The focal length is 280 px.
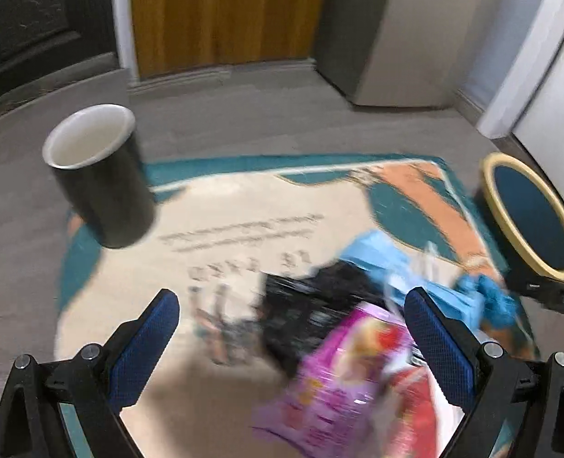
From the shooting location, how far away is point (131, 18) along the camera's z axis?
0.512 meters

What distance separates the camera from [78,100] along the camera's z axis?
2.444 ft

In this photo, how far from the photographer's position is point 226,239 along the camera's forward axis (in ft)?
0.883

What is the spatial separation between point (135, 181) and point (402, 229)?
0.915 feet

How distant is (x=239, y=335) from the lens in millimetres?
220

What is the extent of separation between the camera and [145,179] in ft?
0.769

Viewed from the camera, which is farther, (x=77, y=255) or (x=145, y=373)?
(x=77, y=255)

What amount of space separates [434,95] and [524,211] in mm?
678

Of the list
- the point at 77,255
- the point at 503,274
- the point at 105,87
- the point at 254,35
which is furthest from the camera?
the point at 105,87

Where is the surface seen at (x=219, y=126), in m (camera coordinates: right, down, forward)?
(-0.171, -0.279, 0.718)

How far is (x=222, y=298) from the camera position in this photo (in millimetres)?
237

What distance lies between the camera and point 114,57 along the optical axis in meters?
0.905

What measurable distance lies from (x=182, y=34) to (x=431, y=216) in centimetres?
77.7

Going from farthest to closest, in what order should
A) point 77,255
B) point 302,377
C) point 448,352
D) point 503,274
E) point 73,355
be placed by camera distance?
1. point 503,274
2. point 77,255
3. point 73,355
4. point 302,377
5. point 448,352

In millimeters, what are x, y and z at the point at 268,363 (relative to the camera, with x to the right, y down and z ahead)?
(-12, 109, 210)

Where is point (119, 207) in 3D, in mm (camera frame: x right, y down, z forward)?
(-137, -17, 209)

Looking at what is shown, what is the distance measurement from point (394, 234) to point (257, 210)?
153 millimetres

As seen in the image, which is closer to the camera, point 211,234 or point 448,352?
point 448,352

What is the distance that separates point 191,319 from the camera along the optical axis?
22.1cm

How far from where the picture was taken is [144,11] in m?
0.512

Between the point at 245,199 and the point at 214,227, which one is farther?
the point at 245,199

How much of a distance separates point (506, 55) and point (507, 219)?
985mm

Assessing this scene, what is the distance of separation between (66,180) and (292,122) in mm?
684
